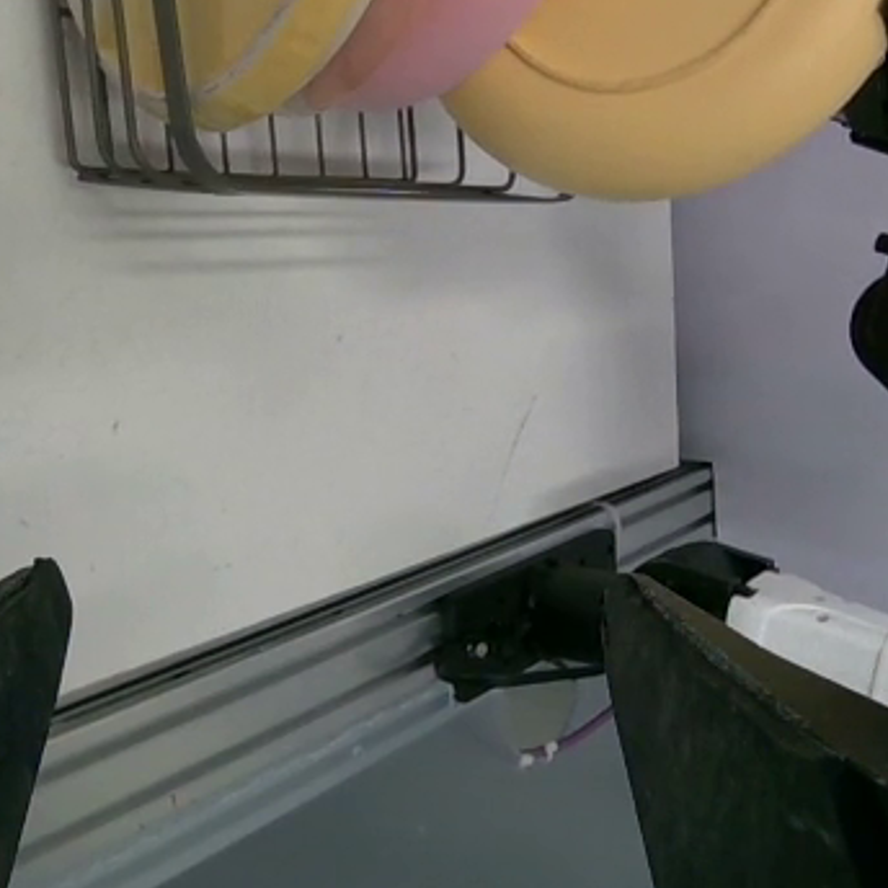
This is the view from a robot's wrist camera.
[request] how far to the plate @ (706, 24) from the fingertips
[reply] 29.6 centimetres
